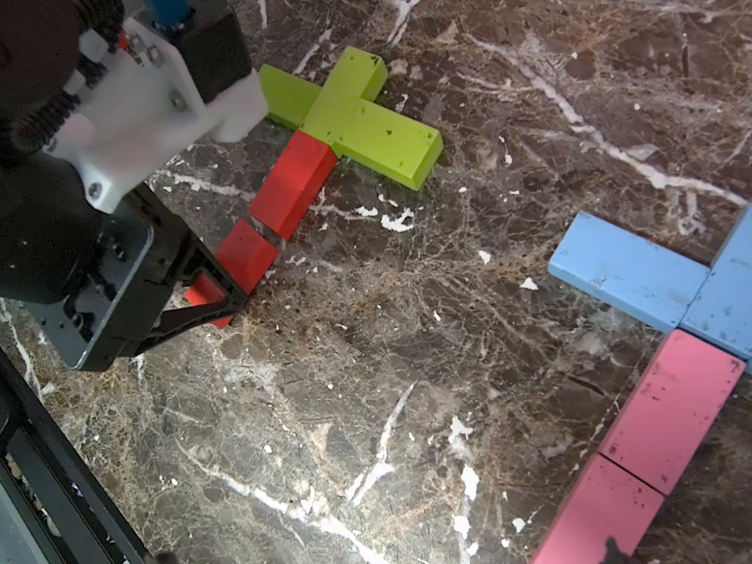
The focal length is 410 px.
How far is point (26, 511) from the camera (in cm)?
30.4
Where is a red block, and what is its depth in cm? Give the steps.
Pixel: (308, 160)
Opposite edges: (268, 226), (319, 141)
Apparent span = √((319 − 268)² + (226 − 141)²) = 99 px
Physical span ≈ 6.0 cm
Depth = focal length × physical span / apparent span = 410 × 6.0 / 99 = 24.8 cm
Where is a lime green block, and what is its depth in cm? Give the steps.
Pixel: (291, 93)
Opposite edges: (273, 120), (292, 75)
Apparent span = √((292 − 273)² + (120 − 75)²) = 49 px
Physical span ≈ 3.2 cm
Depth = focal length × physical span / apparent span = 410 × 3.2 / 49 = 26.8 cm
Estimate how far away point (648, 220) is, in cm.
20.3
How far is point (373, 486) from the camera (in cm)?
22.4
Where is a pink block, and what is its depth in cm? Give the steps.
Pixel: (663, 422)
Opposite edges: (632, 473), (710, 344)
Apparent span = √((710 − 632)² + (473 − 344)²) = 151 px
Physical span ≈ 6.0 cm
Depth = focal length × physical span / apparent span = 410 × 6.0 / 151 = 16.3 cm
